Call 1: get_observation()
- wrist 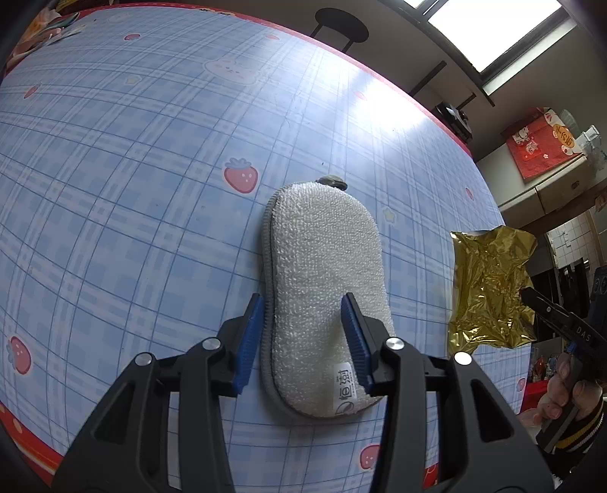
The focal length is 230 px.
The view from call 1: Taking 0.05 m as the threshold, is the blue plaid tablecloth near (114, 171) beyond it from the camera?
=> yes
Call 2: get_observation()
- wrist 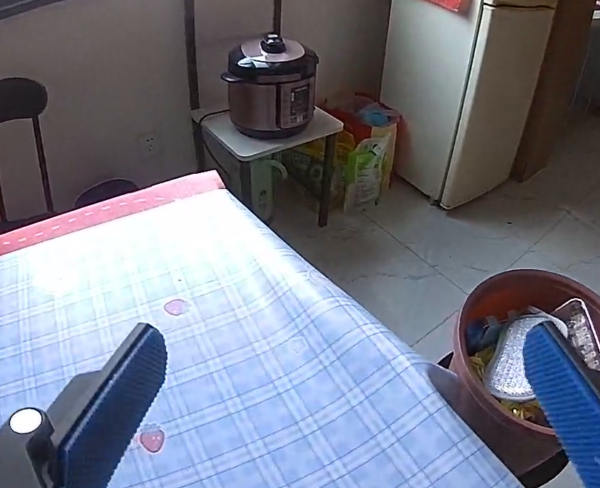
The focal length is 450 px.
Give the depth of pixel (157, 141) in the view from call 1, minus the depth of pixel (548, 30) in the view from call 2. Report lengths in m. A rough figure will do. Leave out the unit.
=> -1.30
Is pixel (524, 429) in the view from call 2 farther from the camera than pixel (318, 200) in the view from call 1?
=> yes
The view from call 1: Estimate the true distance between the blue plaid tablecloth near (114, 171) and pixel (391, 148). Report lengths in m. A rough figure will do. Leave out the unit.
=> 0.29
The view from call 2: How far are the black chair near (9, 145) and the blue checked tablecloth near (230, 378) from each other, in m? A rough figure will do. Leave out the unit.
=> 1.18
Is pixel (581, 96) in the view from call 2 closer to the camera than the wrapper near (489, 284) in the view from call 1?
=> no
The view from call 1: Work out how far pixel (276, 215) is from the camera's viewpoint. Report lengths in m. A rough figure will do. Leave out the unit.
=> 0.14
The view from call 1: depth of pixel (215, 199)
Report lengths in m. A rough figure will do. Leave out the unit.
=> 0.14
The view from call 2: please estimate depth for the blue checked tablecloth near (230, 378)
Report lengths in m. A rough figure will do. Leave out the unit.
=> 0.43
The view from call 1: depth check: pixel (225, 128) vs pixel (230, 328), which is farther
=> pixel (225, 128)
